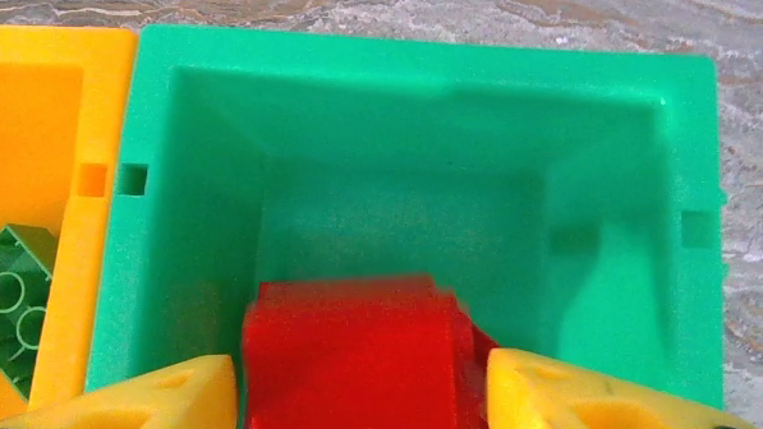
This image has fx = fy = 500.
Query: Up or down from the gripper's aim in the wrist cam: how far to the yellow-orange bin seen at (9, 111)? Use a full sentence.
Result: Relative to where the jaws point in the wrist view, the yellow-orange bin seen at (9, 111) is 2.8 cm up.
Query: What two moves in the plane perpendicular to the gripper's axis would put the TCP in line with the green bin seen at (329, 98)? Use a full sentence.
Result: To line the gripper up with the green bin seen at (329, 98) in its own frame, it should move 0.7 cm left and 4.1 cm up.
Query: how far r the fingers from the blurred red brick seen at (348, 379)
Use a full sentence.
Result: The distance from the fingertips to the blurred red brick seen at (348, 379) is 0.4 cm.
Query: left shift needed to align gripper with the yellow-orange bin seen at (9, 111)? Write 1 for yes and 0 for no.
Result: 1
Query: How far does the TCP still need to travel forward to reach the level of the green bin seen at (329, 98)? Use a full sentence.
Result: Ignoring sideways offset, the green bin seen at (329, 98) is ahead of the fingertips along the approach axis by 4.5 cm.
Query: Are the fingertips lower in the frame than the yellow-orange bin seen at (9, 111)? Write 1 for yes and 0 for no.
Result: 1.
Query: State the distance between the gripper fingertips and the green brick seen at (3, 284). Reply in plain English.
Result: Straight-line range from the fingertips to the green brick seen at (3, 284): 13.4 cm.
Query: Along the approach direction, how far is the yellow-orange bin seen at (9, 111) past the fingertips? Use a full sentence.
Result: For the fingertips to be even with the yellow-orange bin seen at (9, 111), the arm must advance 8.0 cm.
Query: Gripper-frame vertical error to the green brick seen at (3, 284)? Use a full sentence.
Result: For the arm to point straight at the green brick seen at (3, 284), its up/down shift in the end effector's frame is 2.5 cm down.
